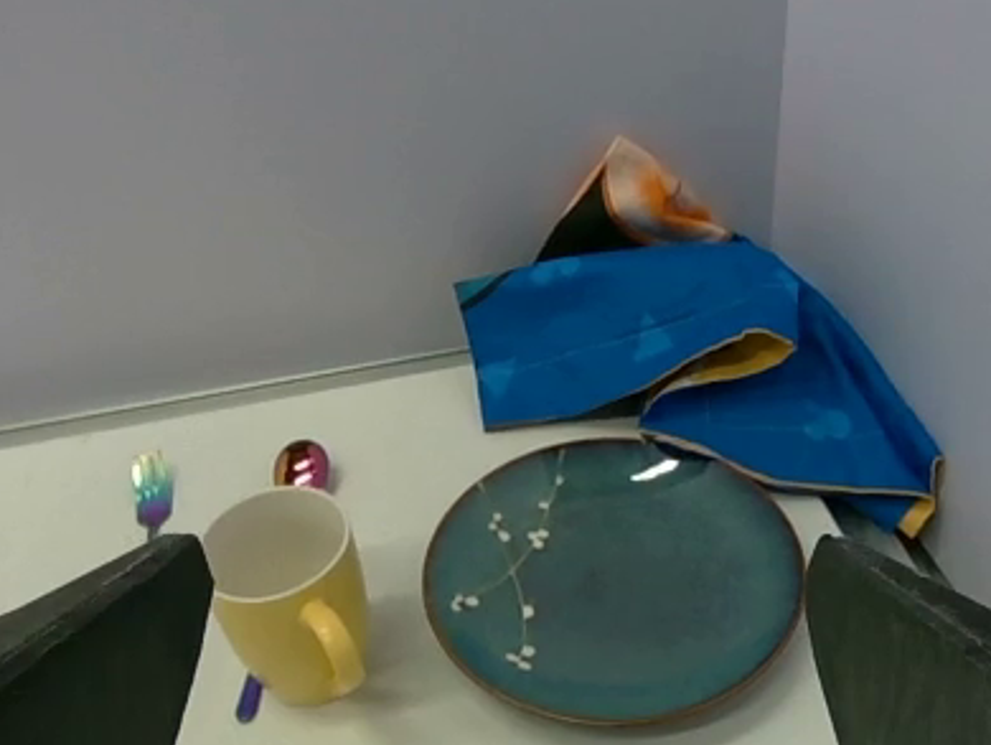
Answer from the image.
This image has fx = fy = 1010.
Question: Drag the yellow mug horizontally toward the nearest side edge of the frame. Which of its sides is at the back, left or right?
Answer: right

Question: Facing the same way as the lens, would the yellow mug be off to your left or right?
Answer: left

